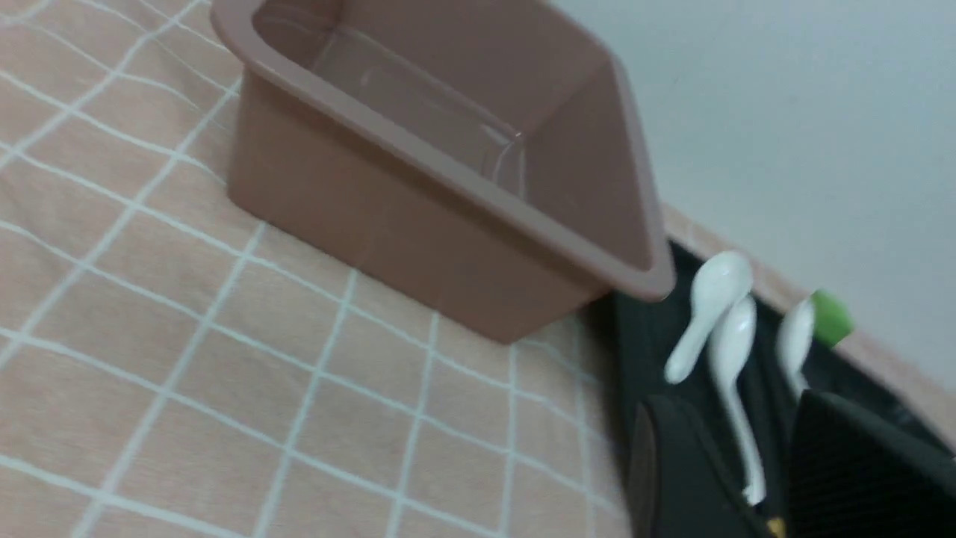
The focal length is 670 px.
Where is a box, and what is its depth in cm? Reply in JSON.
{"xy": [388, 224], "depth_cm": 29.5}
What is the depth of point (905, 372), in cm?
76.9
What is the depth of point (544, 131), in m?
0.532
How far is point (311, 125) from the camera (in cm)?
26.1
